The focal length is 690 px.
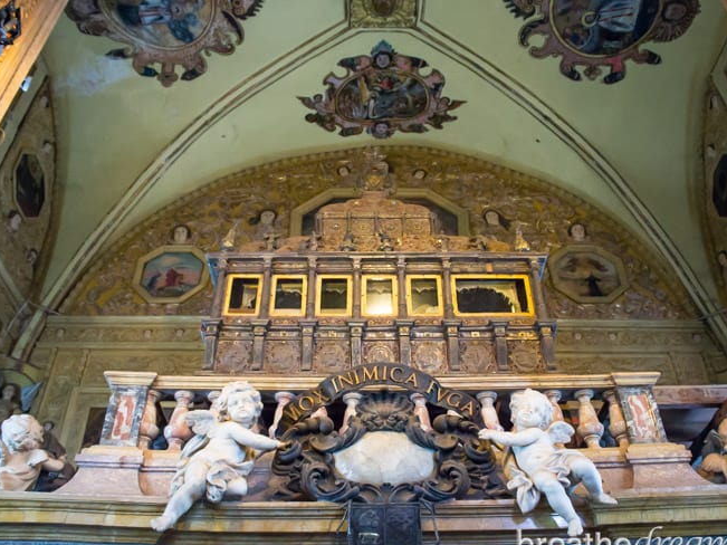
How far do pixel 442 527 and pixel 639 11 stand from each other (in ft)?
30.9

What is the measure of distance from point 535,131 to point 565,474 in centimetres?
934

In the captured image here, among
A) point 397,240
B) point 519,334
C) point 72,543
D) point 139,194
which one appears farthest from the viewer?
point 139,194

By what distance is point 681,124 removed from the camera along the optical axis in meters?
11.9

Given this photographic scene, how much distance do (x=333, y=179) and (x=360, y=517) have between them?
31.8 feet

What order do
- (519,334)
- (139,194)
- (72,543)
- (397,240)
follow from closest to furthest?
(72,543)
(519,334)
(397,240)
(139,194)

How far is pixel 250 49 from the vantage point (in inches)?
465

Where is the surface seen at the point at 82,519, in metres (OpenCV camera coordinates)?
(-1.86, 1.64, 4.63)

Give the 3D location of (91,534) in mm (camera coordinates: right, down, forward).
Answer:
(-1804, 1736, 4633)

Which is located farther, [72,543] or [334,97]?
[334,97]

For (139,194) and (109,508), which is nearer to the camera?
(109,508)

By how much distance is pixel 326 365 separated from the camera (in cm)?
841

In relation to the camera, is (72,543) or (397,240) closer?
(72,543)

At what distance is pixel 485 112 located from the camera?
12.9 metres

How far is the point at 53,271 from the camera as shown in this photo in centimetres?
1208

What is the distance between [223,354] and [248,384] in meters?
3.32

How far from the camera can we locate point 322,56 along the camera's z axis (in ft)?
40.2

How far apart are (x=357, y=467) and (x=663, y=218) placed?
958cm

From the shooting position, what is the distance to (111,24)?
11.0 meters

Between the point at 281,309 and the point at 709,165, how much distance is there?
7.96 metres

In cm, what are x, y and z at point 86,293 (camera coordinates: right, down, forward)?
(-480, 36, 1216)

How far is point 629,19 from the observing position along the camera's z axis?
36.3 ft

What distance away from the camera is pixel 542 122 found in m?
12.6
